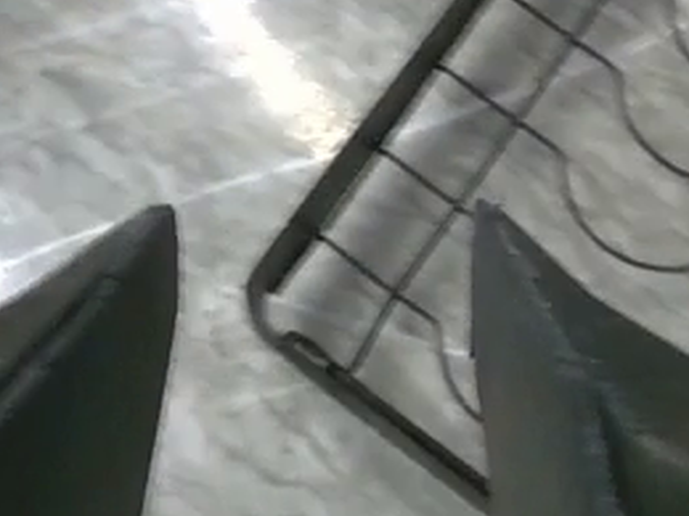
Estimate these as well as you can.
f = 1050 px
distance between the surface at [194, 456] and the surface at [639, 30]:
218 millimetres.
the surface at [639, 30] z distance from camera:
373 millimetres.
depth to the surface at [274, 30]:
380 millimetres.
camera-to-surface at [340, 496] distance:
360 millimetres.
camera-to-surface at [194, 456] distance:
364 millimetres.
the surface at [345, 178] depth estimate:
325 millimetres.
